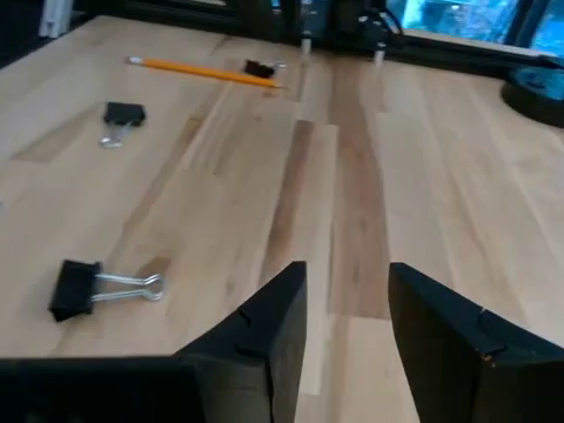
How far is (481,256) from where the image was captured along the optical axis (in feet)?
0.88

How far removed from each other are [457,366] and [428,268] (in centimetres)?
20.7

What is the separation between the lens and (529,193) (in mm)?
333

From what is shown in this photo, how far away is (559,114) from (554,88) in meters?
0.05

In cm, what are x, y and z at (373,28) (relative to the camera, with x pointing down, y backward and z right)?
(-26.5, -54.5, 13.3)

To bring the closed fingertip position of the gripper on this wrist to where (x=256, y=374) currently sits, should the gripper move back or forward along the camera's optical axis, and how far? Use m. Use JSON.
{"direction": "back", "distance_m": 0.056}

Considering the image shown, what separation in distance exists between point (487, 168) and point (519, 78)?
21.0 centimetres

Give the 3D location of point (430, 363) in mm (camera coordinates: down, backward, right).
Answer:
(31, -75, 30)

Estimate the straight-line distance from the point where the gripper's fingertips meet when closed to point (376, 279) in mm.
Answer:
148

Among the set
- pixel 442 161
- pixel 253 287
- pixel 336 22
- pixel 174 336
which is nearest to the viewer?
pixel 174 336

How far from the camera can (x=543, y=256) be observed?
0.27 metres

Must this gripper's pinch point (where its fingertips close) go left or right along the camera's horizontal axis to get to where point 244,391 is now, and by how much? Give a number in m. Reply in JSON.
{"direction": "left", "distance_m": 0.025}

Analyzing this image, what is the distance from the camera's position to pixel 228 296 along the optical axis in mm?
231

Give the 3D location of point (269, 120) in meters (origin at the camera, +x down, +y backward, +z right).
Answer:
(-0.092, -0.392, -0.012)

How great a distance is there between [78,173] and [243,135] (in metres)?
0.14

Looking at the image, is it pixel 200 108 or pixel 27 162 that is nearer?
pixel 27 162

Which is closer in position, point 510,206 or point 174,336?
point 174,336

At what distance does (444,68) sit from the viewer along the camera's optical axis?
547 mm

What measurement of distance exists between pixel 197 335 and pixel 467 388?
17.3 cm

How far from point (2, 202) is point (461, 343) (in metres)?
0.31

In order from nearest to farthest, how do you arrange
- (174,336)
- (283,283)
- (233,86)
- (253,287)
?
(283,283) < (174,336) < (253,287) < (233,86)

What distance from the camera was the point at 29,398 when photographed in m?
0.04

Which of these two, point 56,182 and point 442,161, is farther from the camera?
point 442,161

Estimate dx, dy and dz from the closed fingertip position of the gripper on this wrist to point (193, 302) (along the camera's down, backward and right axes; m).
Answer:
(0.034, -0.120, -0.071)

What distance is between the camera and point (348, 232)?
0.28 metres

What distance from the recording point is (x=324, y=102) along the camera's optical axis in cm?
43.2

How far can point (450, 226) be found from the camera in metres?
0.29
